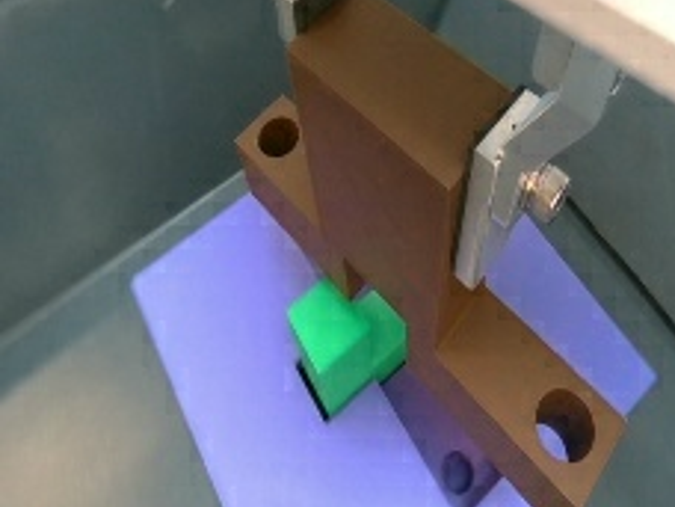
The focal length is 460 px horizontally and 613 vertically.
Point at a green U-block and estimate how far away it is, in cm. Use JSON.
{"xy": [344, 345], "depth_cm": 21.9}
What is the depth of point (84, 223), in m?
0.33
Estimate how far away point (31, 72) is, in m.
0.28
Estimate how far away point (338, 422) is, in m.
0.26
